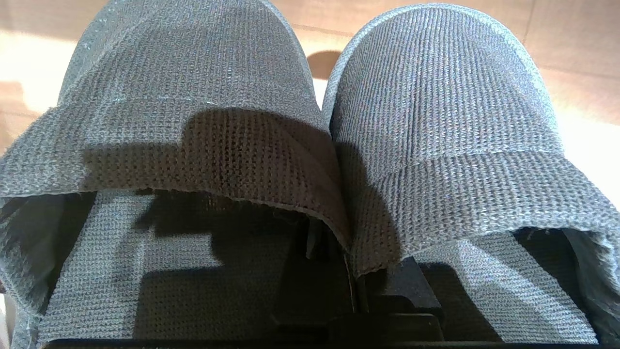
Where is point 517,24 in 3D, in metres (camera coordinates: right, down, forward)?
(0.302, -0.219, 0.454)

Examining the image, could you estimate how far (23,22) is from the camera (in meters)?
0.468

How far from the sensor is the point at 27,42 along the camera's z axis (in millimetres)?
473

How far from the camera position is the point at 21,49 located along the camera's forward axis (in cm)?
47.5

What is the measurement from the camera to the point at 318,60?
1.545ft

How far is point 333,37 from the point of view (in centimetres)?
46.6

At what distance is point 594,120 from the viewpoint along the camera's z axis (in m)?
0.483

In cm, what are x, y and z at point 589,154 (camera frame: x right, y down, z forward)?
(44.2, -3.2, 49.2)

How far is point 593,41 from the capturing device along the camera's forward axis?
46.2 cm

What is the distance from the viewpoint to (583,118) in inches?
19.00

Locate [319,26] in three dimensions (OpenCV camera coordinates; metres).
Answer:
(0.012, -0.220, 0.464)

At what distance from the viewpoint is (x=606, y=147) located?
0.490 meters
